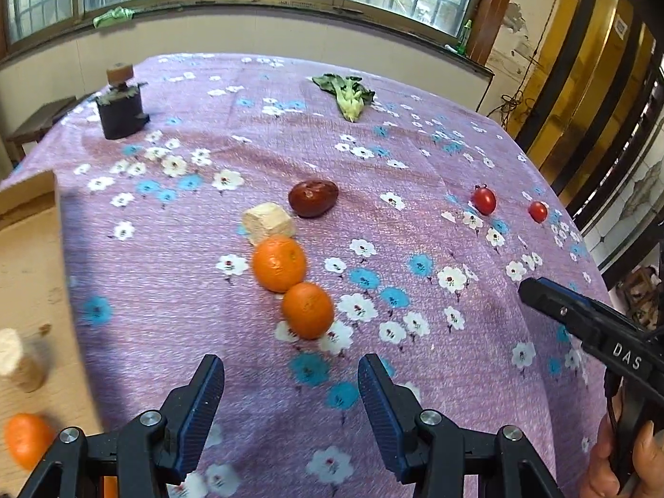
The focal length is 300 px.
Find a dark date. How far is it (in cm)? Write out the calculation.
Position in the image: (313, 198)
Opposite edges: (313, 179), (313, 218)
Apparent span = 218 - 179 = 39 px
Actual span ≈ 3.1 cm
Distance = focal length × actual span / apparent span = 300 × 3.1 / 39 = 23.8 cm
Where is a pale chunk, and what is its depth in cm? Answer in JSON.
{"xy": [268, 223], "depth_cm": 19.7}
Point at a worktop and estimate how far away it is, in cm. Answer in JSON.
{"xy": [424, 129], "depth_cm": 40.7}
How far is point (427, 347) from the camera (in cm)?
19.0
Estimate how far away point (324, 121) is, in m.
0.34
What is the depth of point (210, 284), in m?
0.19
